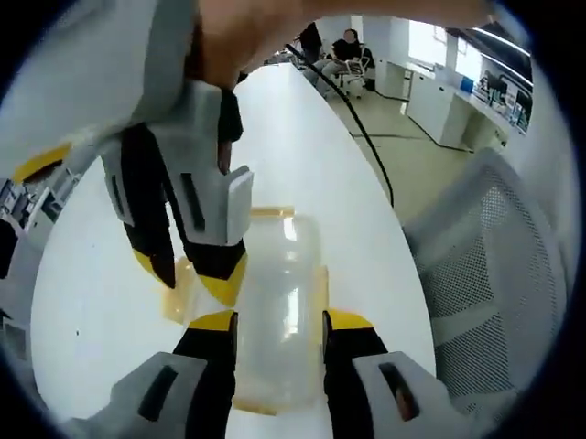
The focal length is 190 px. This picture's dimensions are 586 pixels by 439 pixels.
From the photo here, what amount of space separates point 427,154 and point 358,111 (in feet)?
3.700

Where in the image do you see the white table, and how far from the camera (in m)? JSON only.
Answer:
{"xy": [302, 137], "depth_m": 0.380}

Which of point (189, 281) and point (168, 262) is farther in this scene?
point (189, 281)

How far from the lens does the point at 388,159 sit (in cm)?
156.9

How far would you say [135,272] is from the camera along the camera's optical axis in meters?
0.227

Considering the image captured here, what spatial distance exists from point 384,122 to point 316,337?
2585mm

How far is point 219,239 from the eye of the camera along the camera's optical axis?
0.076 metres

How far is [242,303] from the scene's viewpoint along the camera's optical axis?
0.648 feet

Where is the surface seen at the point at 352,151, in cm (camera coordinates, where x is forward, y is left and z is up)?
(34.0, -12.0, 13.3)

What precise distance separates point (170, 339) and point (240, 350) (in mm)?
93

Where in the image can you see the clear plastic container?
(279, 293)

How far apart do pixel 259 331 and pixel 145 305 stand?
0.558 ft

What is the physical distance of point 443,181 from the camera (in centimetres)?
137.3

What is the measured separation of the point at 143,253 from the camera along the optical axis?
0.334 feet

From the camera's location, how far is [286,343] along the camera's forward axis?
169 millimetres

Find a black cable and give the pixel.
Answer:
[365, 137]

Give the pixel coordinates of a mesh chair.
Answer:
(485,302)

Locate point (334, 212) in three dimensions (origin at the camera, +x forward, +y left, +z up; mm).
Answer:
(259, -62, 12)

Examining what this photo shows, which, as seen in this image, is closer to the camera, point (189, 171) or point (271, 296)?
point (189, 171)

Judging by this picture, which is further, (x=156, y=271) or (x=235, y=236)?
(x=156, y=271)

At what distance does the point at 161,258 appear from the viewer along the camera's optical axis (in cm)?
11.1
